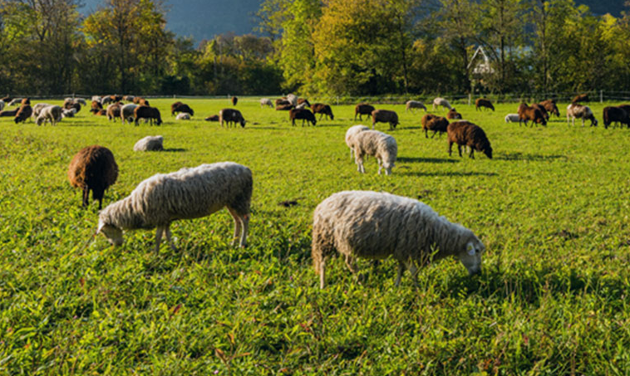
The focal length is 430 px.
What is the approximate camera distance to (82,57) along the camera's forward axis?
6229 cm

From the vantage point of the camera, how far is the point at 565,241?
22.4ft

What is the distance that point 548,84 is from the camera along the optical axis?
1919 inches

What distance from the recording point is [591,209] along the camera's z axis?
28.3ft

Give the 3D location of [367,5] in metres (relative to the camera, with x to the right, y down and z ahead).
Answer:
(6.08, -21.02, 49.04)

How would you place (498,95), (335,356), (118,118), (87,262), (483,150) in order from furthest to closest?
(498,95) → (118,118) → (483,150) → (87,262) → (335,356)

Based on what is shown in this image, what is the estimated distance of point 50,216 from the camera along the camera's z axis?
732cm

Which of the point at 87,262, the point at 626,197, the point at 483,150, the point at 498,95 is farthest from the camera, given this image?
the point at 498,95

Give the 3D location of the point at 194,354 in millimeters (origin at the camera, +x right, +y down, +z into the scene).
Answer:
(-1025, 1416, 3613)

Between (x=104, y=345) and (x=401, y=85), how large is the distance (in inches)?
2109

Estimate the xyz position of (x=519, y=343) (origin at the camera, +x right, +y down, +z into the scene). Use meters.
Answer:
(1.69, 1.28, 3.51)

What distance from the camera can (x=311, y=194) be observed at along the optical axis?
32.7 ft

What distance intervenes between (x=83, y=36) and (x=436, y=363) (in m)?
80.0

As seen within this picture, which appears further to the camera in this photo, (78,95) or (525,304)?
(78,95)

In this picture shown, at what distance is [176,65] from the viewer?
232ft

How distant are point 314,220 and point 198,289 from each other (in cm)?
157

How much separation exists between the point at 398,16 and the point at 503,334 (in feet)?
165

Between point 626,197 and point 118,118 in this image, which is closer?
point 626,197

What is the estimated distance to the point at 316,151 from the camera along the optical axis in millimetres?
16864

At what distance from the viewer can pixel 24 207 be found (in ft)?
25.0

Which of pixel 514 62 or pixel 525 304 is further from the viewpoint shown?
pixel 514 62

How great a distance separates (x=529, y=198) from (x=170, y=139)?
52.1ft

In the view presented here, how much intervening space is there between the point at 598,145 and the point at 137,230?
1812 cm
